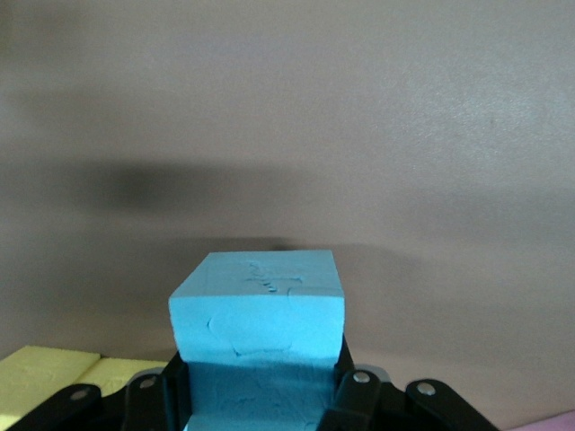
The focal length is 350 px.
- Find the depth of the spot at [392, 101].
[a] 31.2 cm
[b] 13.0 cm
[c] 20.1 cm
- c
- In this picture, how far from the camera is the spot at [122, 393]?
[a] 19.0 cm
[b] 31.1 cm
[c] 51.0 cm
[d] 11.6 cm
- d
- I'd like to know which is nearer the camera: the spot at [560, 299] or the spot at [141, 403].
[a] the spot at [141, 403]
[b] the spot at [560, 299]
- a
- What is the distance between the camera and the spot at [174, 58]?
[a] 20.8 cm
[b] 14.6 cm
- a
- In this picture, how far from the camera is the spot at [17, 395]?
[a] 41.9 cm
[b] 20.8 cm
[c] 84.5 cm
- b
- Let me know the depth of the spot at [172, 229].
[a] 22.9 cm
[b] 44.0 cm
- a
